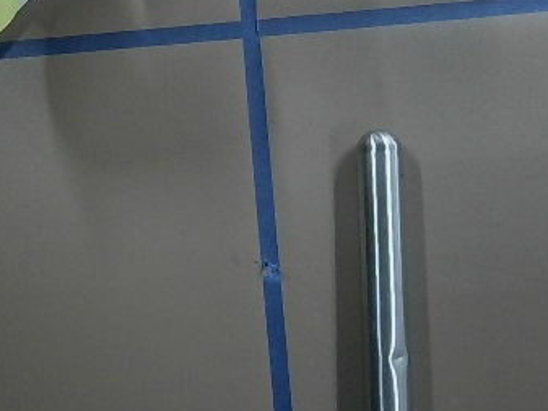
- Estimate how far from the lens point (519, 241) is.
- I'd say 41.8 cm.
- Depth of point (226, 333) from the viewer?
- Point (226, 333) sits about 41.7 cm away.
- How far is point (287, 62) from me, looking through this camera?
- Point (287, 62) sits about 41.4 cm away.
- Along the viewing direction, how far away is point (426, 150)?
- It's 41.6 cm away.
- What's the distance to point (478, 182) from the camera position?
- Roughly 41.7 cm from the viewpoint.
